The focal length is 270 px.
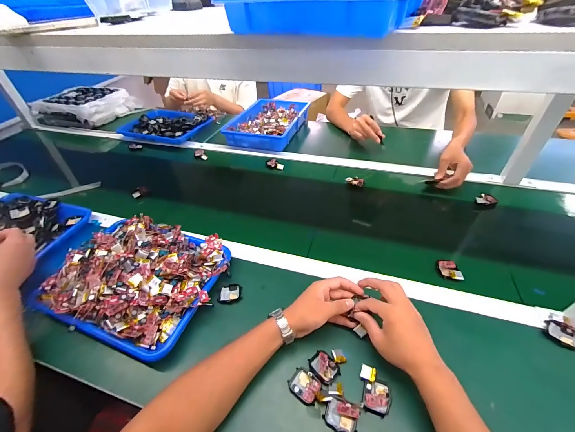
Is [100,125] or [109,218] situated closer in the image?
[109,218]

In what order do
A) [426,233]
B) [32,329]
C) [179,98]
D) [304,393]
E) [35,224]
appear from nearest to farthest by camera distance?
[304,393], [32,329], [35,224], [426,233], [179,98]

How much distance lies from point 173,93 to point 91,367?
39.03 inches

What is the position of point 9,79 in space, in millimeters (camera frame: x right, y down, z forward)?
(-1059, -517, 1017)

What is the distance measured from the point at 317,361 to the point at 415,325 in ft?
0.527

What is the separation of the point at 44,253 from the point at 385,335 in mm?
737

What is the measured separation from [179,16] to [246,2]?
346 mm

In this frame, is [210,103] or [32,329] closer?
[32,329]

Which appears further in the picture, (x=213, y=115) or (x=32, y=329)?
(x=213, y=115)

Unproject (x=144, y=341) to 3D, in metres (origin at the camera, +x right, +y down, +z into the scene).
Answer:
(-0.238, 0.209, 0.445)

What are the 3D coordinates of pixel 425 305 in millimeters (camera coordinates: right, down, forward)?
(272, 176, 528)

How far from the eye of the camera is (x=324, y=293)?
1.470 feet

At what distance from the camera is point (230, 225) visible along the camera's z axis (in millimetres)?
747

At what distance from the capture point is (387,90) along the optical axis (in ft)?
3.316

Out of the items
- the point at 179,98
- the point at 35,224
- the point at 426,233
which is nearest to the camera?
the point at 35,224

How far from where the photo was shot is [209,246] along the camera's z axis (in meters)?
0.574

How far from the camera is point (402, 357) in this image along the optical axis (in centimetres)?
36.4

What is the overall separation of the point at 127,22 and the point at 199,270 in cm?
47.9

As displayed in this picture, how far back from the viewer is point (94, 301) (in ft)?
1.544

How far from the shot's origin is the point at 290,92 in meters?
2.517

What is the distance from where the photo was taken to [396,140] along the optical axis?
109.1 cm

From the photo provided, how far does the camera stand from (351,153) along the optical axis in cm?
97.2

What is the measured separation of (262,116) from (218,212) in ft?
1.671
